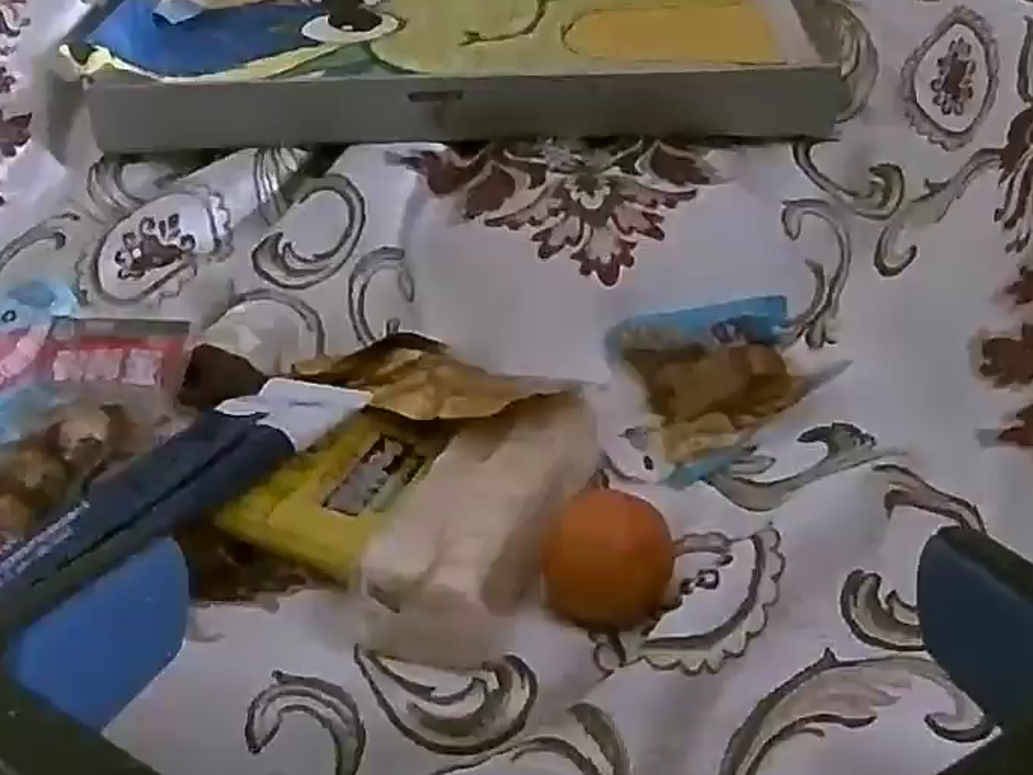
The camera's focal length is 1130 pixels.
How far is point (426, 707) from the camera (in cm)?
25.7
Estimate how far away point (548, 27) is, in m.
0.61
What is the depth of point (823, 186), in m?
0.48
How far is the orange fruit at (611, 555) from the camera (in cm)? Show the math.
Physical size: about 3.7 cm
Edge pixels: (591, 627), (629, 495)
Size in pixels = sqrt((629 - 591)^2 + (627 - 495)^2) = 137 px
Depth = focal length * physical size / size in pixels = 1130 * 3.7 / 137 = 30.5 cm
